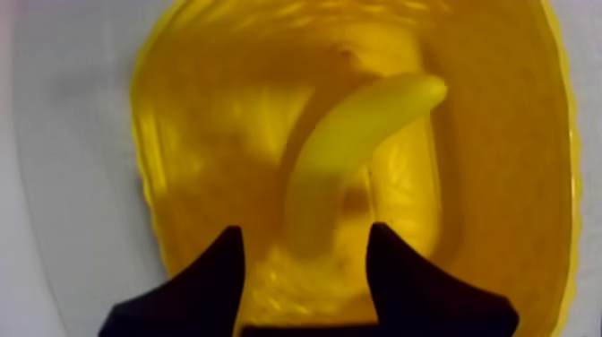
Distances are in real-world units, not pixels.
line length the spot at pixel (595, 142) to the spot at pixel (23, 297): 63.5 cm
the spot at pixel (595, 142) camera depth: 20.5 cm
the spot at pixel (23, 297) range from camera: 31.8 cm
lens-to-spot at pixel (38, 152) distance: 29.8 cm
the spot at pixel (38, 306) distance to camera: 31.7 cm
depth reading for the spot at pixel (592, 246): 21.2 cm
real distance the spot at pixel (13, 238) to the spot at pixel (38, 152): 12.8 cm
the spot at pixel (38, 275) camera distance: 31.1 cm
